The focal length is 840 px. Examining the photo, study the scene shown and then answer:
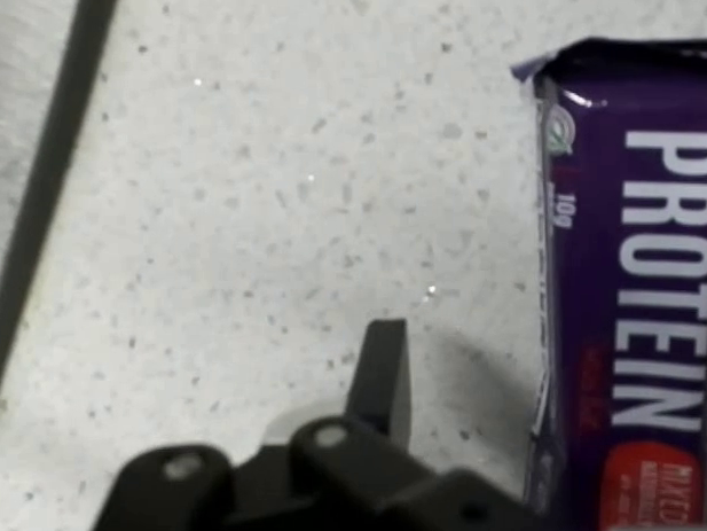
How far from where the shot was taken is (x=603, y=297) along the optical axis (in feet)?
0.49

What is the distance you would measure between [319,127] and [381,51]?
0.069 ft

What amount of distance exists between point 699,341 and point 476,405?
5.5 cm

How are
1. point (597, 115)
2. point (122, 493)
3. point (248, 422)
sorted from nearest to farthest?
point (122, 493) → point (597, 115) → point (248, 422)

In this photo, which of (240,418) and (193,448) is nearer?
(193,448)

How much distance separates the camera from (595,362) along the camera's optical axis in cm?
15.5

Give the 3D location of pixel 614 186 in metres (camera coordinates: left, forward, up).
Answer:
(-0.047, 0.145, 0.014)

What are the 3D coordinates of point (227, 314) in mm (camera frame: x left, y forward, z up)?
(28, 196, -11)

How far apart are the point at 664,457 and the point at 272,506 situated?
0.276 feet

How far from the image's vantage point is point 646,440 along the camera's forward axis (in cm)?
15.6

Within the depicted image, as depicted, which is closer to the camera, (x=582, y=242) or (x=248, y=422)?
(x=582, y=242)

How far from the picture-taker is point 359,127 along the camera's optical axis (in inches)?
6.92

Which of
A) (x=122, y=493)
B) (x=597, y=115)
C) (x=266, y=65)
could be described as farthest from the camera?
(x=266, y=65)

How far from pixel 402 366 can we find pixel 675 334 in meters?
0.05

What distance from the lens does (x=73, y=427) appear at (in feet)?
0.71

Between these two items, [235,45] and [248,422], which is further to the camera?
[248,422]

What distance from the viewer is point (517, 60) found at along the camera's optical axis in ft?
0.53

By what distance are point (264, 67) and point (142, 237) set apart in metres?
0.05

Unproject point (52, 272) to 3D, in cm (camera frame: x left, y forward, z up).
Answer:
(6.8, 20.6, -0.1)

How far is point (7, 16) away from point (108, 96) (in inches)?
1.00

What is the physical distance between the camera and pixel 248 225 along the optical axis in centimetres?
18.9

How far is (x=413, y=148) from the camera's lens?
173mm

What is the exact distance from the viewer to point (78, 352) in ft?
0.69
